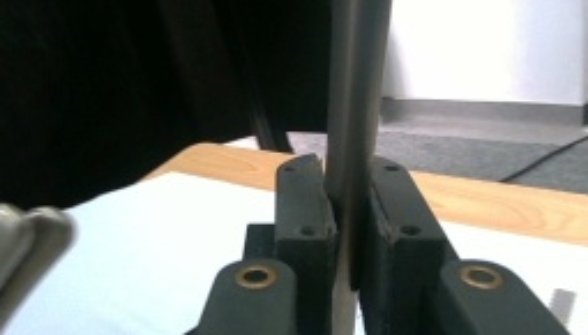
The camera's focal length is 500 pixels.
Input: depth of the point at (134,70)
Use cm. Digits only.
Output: 142.4
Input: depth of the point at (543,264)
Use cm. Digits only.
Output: 31.9
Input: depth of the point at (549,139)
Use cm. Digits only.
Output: 159.3
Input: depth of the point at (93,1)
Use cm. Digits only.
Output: 130.4
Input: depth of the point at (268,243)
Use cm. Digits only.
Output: 8.8
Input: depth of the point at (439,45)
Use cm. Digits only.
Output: 178.9
